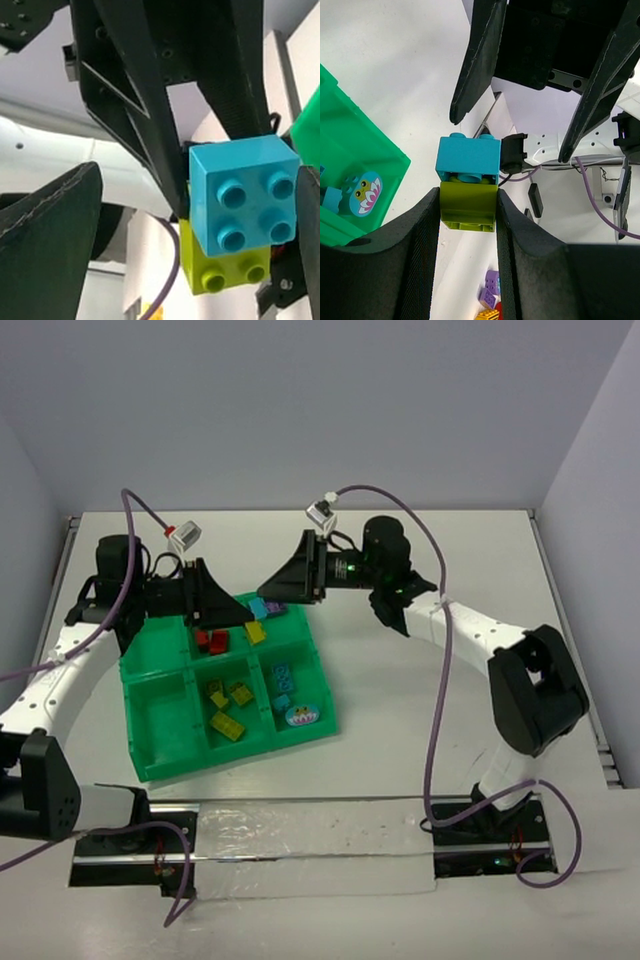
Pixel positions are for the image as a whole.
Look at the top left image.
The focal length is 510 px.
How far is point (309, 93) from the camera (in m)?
0.639
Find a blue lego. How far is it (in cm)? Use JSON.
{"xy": [242, 195], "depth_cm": 15.7}
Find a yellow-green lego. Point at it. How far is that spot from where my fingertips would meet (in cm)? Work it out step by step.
Where the fingertips would meet: pixel (196, 173), depth ≈ 14.9 cm
Yellow-green lego: pixel (231, 270), depth ≈ 19.0 cm
Forward = object depth − fingertip depth = 19.0 − 14.9 = 4.1 cm
Right of the fingertips ≈ 1.1 cm
Down from the fingertips ≈ 4.1 cm
Straight-line distance = √(forward² + right² + down²) = √(4.1² + 1.1² + 4.1²) = 5.9 cm
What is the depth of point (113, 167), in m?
0.496
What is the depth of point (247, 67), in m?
0.196
